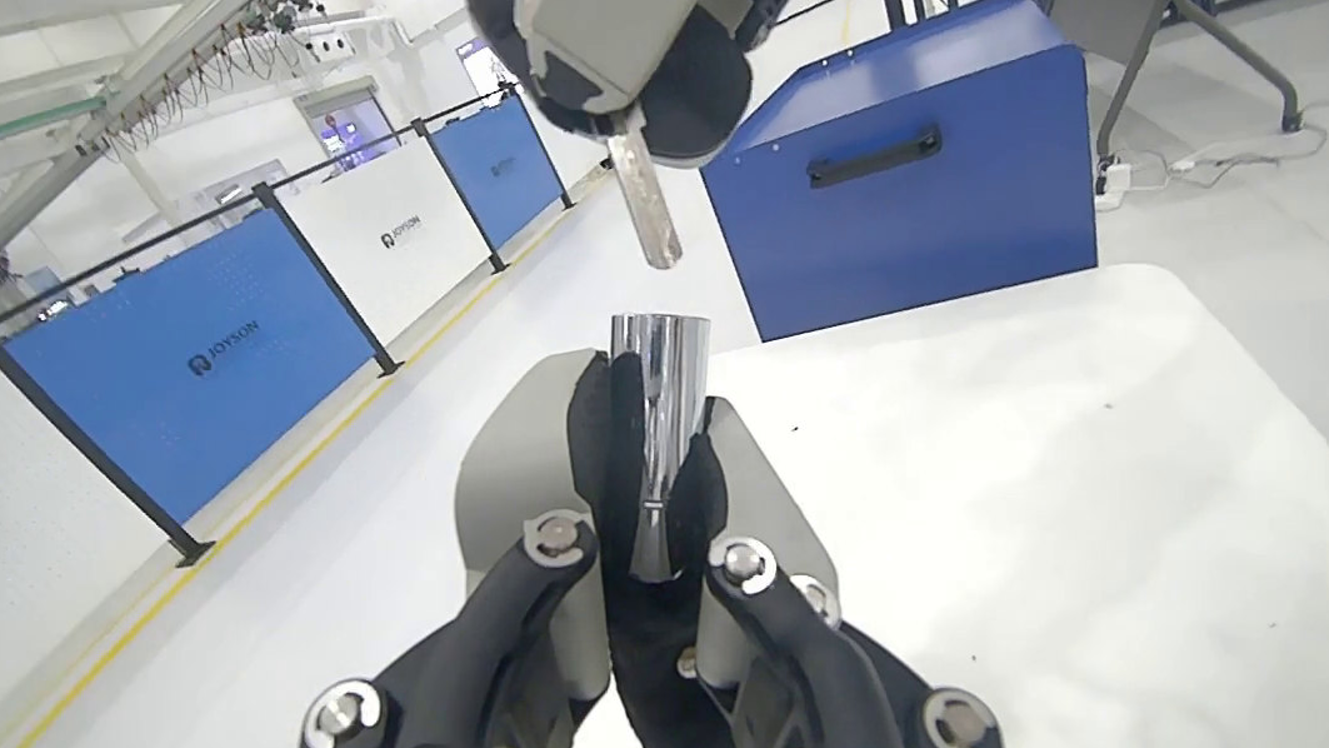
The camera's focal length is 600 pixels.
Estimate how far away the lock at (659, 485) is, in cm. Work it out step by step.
Actual size ≈ 5.1 cm
Edge pixels: (659, 314), (659, 583)
Apparent size = 583 − 314 = 269 px
Distance from the camera = focal length × actual size / apparent size = 600 × 5.1 / 269 = 11.4 cm
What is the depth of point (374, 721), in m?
0.069
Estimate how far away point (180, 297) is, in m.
2.671
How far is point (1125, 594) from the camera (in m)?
0.329
